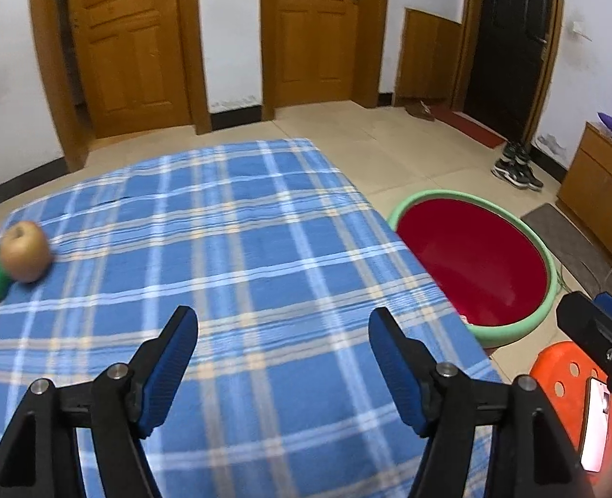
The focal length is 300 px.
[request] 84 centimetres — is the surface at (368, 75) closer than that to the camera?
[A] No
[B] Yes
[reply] [A]
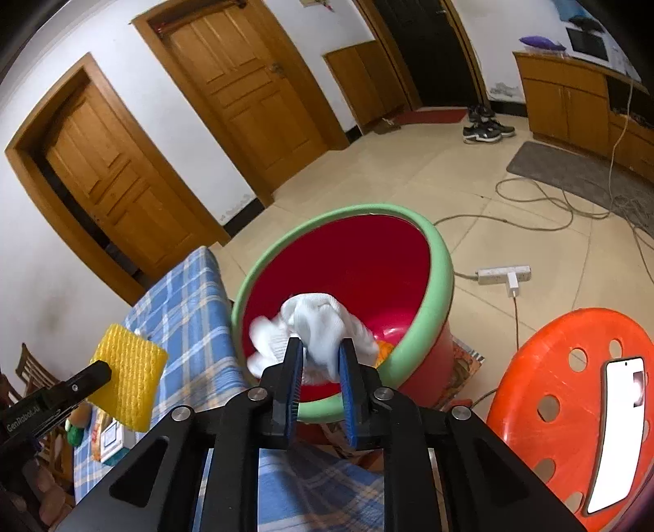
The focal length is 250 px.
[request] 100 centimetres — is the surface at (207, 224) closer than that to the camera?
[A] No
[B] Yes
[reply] [A]
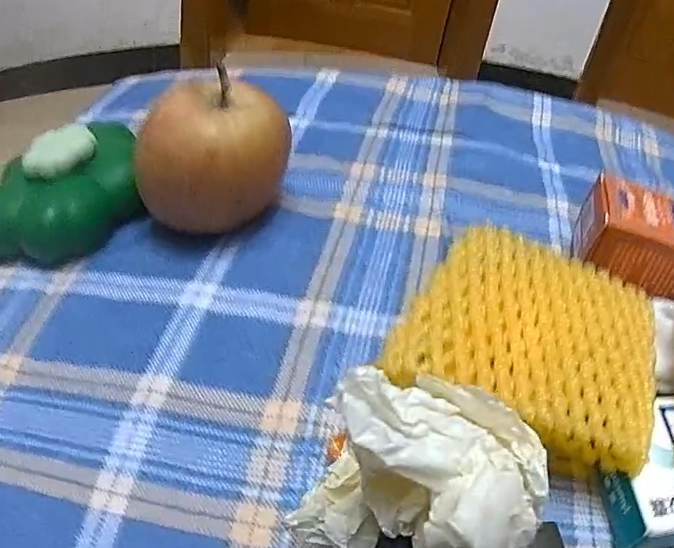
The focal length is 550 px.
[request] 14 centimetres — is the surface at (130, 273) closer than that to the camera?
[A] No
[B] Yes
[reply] [A]
